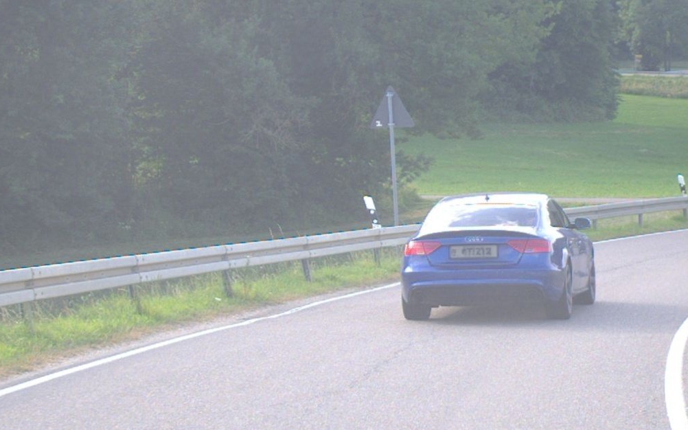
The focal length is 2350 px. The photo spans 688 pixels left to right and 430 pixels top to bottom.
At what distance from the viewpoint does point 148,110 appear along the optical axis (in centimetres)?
7385

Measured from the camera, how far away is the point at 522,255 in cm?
2401

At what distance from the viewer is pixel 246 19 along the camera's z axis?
79041 millimetres

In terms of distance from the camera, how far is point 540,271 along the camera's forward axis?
24.1 metres

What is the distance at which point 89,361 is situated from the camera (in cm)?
2070

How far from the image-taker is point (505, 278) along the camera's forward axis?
23.8 m

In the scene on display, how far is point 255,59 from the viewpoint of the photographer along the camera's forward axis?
78.5 m

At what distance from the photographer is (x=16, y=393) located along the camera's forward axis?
17359 millimetres
